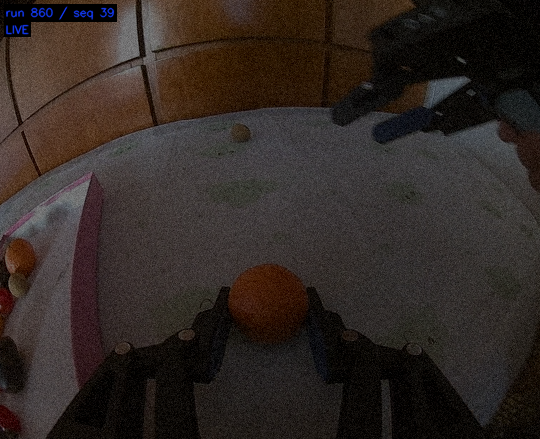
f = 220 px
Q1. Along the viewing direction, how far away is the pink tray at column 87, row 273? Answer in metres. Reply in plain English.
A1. 0.104m from the camera.

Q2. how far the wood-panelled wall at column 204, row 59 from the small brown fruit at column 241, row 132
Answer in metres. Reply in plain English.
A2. Around 0.226m, point to point.

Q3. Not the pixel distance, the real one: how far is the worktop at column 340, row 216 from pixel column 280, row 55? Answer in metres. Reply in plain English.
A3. Straight line: 0.389m.

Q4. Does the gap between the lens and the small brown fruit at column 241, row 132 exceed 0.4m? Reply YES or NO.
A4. NO

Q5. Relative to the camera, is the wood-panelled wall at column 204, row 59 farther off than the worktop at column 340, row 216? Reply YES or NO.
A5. YES

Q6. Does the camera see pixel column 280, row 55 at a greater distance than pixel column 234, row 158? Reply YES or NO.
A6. YES

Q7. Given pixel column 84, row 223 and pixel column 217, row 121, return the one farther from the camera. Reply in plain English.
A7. Farther: pixel column 217, row 121

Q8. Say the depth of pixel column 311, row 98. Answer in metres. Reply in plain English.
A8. It's roughly 0.443m from the lens.

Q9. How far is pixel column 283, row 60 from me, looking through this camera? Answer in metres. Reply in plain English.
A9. 0.370m or so.

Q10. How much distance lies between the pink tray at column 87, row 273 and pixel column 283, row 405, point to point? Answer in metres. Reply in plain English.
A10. That's roughly 0.142m.

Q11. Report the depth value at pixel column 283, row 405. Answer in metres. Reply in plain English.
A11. The camera is 0.074m from pixel column 283, row 405.

